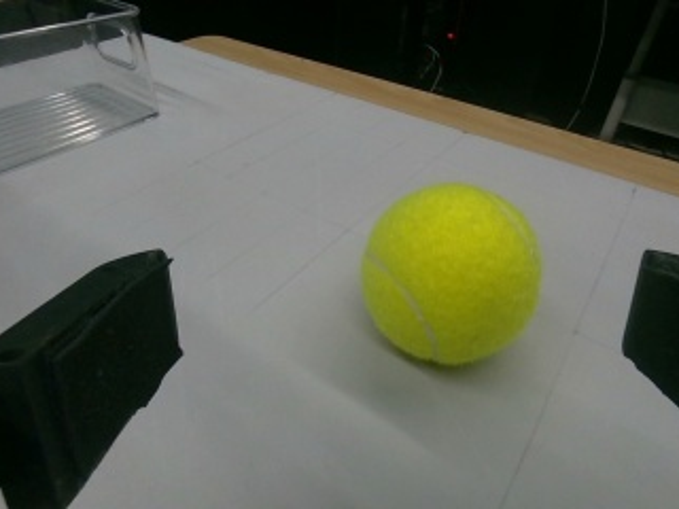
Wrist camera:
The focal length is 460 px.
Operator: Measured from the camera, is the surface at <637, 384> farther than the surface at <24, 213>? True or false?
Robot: False
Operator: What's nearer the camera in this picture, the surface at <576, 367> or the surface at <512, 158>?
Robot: The surface at <576, 367>
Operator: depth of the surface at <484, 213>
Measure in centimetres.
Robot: 14.9 centimetres
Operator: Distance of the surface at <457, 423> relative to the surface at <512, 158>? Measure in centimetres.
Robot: 20.7 centimetres
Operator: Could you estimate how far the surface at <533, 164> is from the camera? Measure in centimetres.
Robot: 30.1 centimetres
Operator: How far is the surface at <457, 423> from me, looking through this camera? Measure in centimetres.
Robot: 16.2 centimetres
